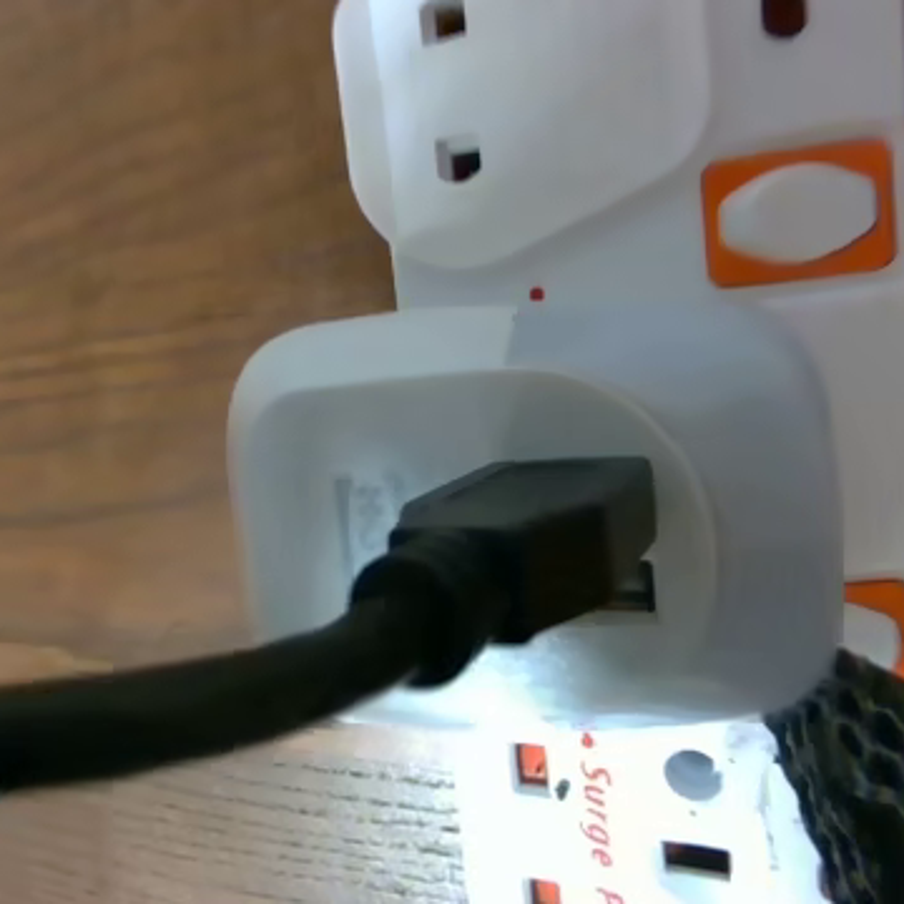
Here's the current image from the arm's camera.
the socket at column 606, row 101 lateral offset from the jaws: right by 3.2cm
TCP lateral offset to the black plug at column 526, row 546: right by 1.2cm
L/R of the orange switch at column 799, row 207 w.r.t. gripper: right
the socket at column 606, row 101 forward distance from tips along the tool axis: 3.7cm
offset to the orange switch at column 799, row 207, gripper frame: right by 5.4cm, then up by 5.7cm, then forward by 2.9cm
